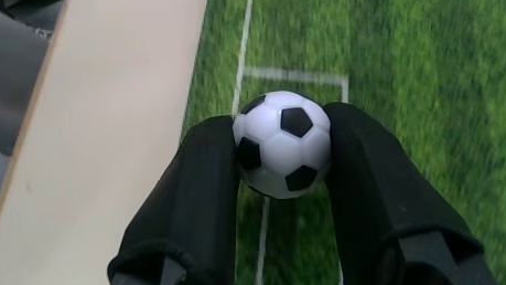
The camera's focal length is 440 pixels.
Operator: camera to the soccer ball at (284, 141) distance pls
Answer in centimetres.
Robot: 8.3 cm
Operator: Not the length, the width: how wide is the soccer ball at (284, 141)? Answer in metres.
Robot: 0.019 m
